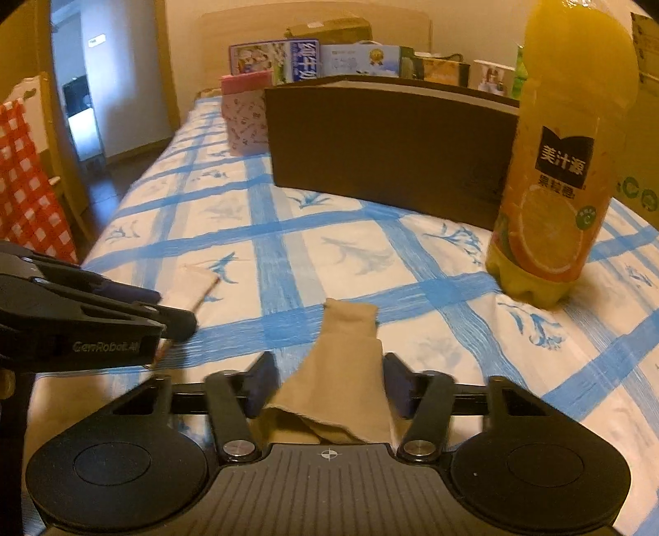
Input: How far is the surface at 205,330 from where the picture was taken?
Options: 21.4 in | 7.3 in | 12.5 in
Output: 7.3 in
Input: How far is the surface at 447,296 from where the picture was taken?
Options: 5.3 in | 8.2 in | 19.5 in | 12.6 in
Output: 8.2 in
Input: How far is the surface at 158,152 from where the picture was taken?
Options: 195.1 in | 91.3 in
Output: 91.3 in
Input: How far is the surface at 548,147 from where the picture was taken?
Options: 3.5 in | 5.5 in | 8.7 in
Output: 5.5 in
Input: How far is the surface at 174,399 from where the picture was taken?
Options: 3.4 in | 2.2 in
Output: 3.4 in
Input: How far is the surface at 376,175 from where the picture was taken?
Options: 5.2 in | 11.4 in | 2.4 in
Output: 11.4 in
